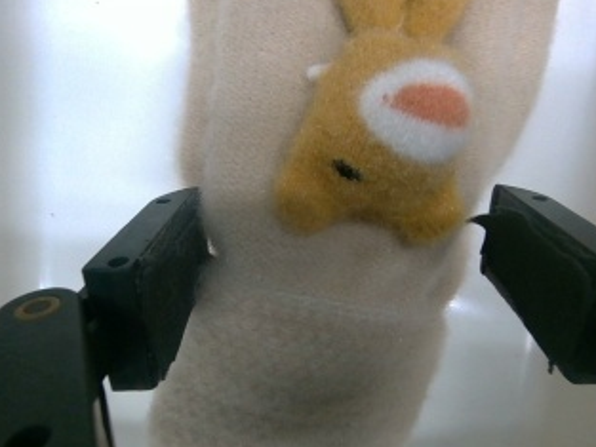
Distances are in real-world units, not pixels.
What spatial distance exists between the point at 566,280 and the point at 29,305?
94 mm

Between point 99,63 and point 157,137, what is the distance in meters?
0.027

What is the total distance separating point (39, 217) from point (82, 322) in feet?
0.268

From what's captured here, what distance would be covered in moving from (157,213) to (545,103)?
12.6cm

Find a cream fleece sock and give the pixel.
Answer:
[298,356]

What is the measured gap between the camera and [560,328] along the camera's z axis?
0.248 feet

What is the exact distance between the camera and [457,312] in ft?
0.468

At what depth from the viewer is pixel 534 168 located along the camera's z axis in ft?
0.444

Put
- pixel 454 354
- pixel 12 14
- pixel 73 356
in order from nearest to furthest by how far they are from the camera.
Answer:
pixel 73 356, pixel 12 14, pixel 454 354

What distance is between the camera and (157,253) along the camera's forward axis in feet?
0.249

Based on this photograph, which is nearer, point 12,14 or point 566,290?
point 566,290

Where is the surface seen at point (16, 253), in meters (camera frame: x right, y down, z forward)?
(-0.088, 0.010, 0.133)

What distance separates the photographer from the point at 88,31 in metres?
0.124

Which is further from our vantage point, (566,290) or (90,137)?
(90,137)

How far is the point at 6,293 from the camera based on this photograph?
13.4cm

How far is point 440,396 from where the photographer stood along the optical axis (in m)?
0.148

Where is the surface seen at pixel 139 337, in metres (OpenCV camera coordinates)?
(-0.027, 0.020, 0.072)

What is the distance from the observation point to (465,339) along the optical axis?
0.145m
